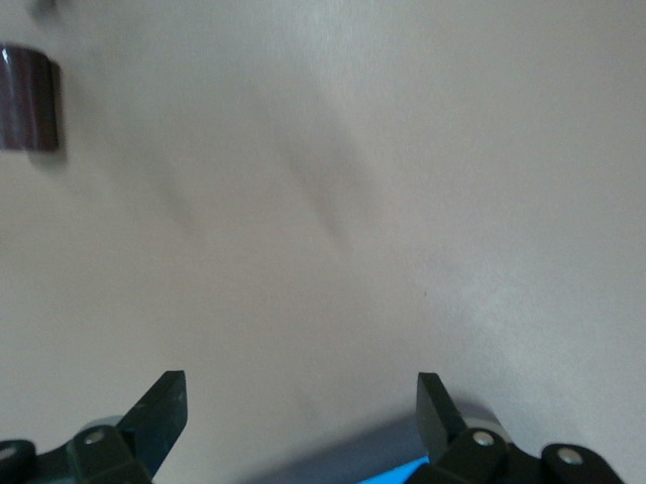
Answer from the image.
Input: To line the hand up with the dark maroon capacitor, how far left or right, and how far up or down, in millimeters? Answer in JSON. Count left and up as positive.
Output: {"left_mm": 173, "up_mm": 137}
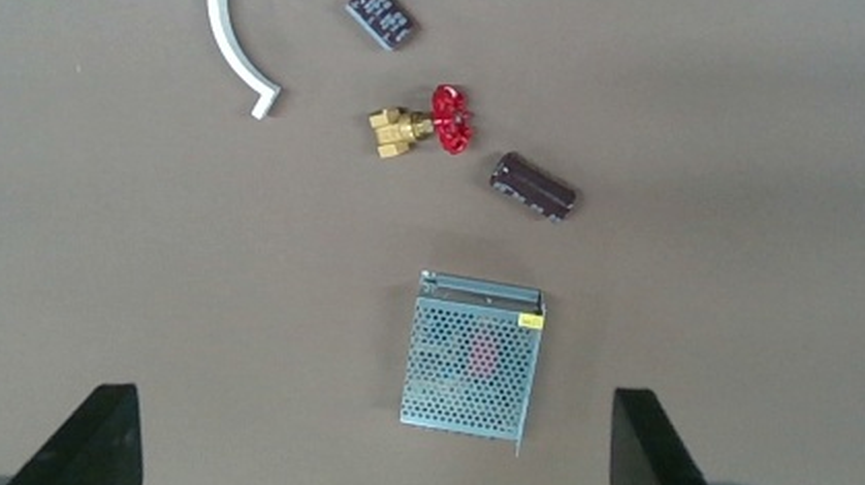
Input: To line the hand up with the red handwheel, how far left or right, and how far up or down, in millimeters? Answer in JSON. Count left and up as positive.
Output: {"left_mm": -29, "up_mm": 28}
